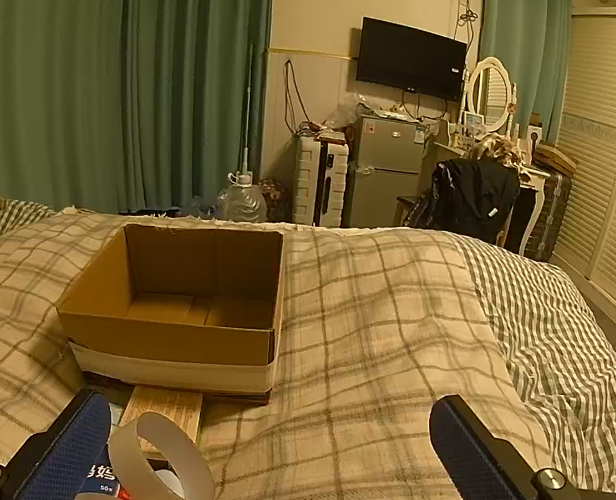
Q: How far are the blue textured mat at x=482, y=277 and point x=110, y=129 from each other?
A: Can't see any blue textured mat
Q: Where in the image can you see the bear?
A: Not in frame
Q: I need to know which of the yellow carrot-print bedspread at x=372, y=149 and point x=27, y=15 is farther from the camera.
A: Yellow carrot-print bedspread not found
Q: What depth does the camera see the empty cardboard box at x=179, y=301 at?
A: Approx. 51 cm
